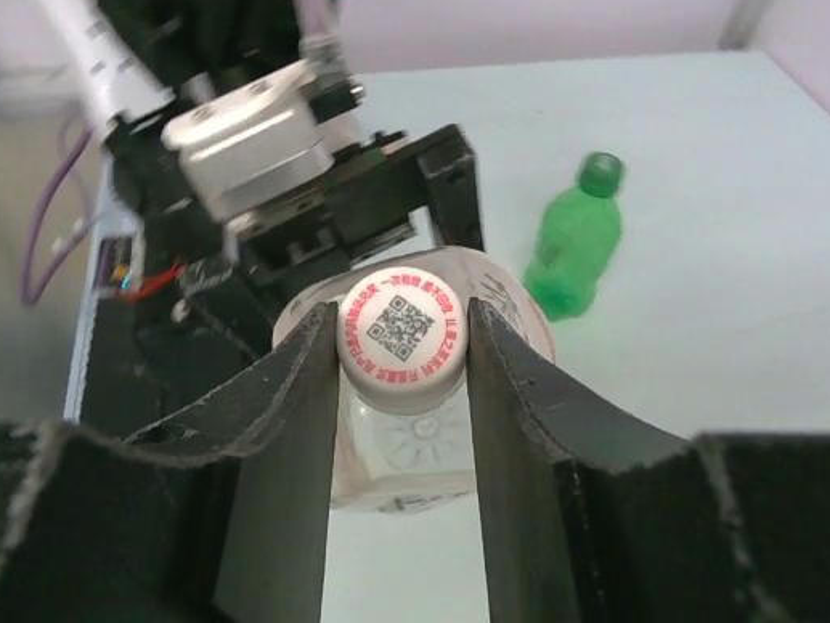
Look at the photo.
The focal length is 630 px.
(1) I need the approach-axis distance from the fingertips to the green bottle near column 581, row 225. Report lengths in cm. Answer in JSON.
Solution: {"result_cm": 21.8}
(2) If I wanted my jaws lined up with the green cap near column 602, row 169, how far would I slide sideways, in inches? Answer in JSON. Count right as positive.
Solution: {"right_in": 5.4}
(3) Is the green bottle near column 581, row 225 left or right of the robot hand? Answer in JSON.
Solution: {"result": "right"}
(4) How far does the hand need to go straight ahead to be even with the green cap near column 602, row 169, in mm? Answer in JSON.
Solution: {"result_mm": 233}
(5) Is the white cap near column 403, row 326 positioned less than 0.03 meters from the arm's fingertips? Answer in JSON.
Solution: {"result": true}
